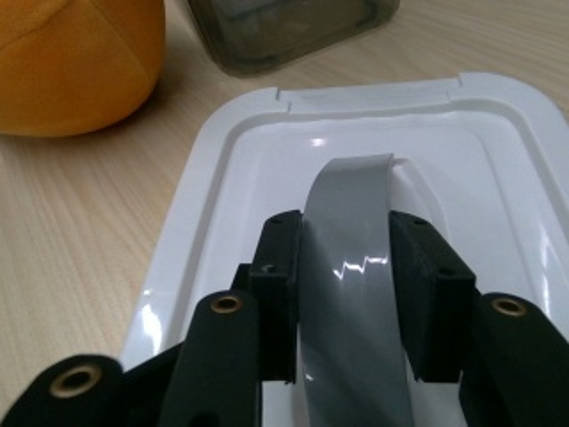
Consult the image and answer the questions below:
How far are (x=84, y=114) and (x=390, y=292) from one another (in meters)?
0.174

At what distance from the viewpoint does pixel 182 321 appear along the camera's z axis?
0.482 ft

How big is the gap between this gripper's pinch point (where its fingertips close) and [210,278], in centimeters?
6.6

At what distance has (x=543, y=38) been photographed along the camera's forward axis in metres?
0.214

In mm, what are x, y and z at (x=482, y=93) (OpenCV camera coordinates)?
(102, -62, 193)

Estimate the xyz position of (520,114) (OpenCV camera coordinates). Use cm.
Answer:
(11.5, -4.8, 18.1)

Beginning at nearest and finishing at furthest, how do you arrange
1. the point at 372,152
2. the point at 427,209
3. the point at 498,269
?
the point at 498,269, the point at 427,209, the point at 372,152

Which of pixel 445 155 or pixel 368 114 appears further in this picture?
pixel 368 114

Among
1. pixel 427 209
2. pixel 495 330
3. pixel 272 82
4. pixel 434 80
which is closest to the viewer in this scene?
pixel 495 330

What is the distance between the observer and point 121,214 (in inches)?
7.37

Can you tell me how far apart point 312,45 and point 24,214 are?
7.21 inches

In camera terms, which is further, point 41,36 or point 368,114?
point 368,114

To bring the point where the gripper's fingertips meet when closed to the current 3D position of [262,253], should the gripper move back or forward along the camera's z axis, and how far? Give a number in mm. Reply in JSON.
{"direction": "back", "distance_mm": 30}

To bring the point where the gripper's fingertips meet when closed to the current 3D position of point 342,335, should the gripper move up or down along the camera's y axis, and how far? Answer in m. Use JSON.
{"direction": "down", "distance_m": 0.018}

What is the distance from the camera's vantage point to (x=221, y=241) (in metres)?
0.167

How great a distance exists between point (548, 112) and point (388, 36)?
4.23 inches

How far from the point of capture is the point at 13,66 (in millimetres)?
161

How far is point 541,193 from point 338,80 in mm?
120

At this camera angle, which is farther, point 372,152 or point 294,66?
point 294,66

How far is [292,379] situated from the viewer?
0.257 ft

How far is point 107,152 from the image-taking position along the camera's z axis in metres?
0.217

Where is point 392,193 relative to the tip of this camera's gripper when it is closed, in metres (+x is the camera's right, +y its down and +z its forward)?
(0.032, -0.018, 0.054)

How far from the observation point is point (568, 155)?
0.532 feet

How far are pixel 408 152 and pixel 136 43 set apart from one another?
13.8 cm

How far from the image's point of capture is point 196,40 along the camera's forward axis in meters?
0.274

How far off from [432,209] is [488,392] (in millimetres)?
107

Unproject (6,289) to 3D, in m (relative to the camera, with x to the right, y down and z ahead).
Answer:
(-0.120, 0.033, 0.173)
